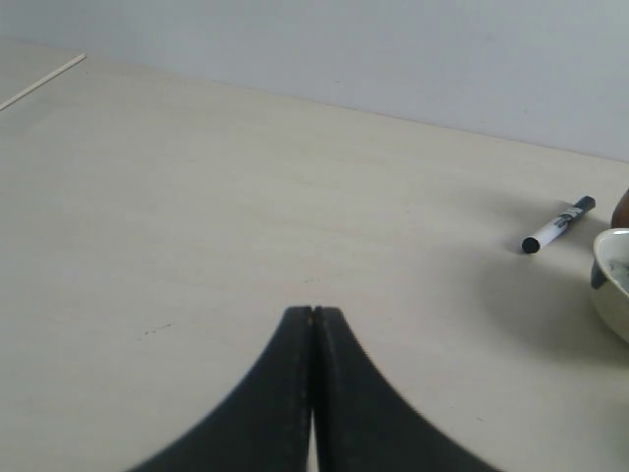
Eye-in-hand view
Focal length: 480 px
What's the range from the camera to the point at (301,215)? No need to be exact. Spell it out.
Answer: forty-five centimetres
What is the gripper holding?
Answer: Nothing
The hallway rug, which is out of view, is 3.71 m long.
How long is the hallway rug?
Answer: 3.71 m
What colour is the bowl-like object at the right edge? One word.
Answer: White
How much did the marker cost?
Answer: Can't tell from the photo
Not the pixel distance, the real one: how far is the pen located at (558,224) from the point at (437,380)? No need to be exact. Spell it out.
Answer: twenty-four centimetres
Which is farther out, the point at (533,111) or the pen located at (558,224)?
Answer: the point at (533,111)
